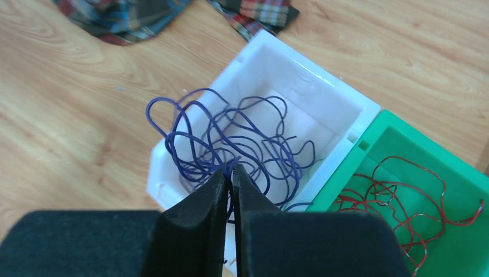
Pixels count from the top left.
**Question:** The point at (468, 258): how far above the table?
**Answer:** 65 mm.

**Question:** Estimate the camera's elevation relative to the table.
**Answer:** 268 mm.

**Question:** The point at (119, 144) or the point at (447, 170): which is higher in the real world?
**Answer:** The point at (447, 170).

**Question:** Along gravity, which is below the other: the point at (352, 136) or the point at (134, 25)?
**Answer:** The point at (134, 25).

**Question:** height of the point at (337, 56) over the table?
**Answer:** 0 mm.

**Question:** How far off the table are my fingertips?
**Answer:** 119 mm.

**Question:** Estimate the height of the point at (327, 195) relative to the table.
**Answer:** 80 mm.

